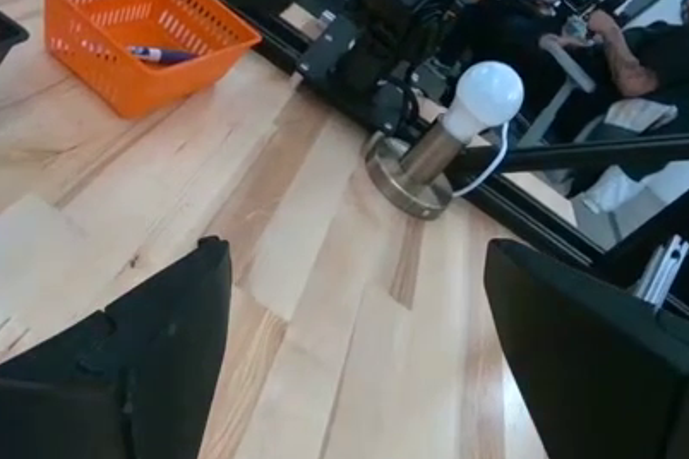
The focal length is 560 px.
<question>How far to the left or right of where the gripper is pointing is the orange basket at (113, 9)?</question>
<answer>left 18 centimetres</answer>
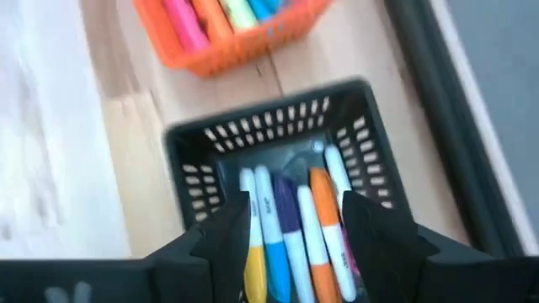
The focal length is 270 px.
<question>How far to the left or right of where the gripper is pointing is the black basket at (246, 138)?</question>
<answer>left 3 centimetres</answer>
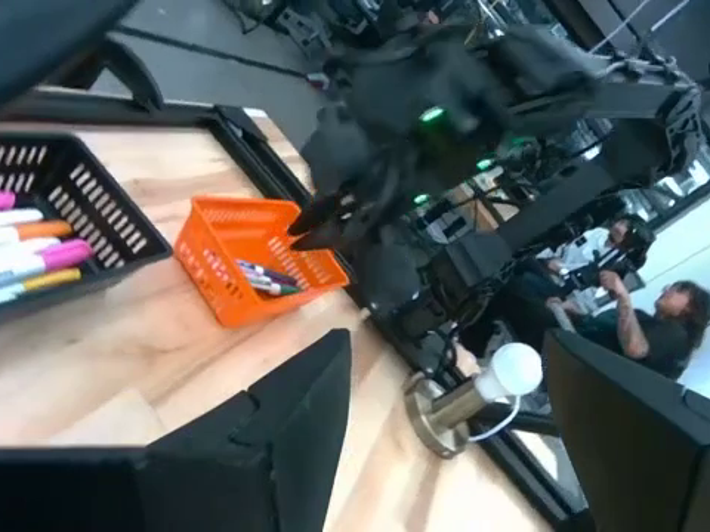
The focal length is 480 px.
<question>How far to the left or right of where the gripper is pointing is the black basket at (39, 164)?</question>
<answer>left 26 centimetres</answer>
